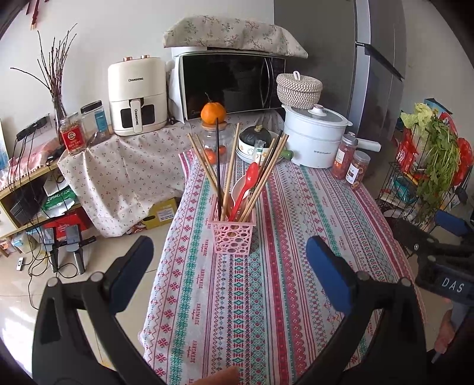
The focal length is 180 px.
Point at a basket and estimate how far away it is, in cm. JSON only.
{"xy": [233, 237], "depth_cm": 31.1}
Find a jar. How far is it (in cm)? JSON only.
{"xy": [359, 163], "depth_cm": 43.6}
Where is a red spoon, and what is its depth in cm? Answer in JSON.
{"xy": [252, 171], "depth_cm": 29.3}
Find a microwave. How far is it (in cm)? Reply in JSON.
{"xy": [240, 80], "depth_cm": 62.0}
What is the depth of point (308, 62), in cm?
68.8
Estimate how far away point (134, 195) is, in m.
0.668
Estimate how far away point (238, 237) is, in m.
0.310
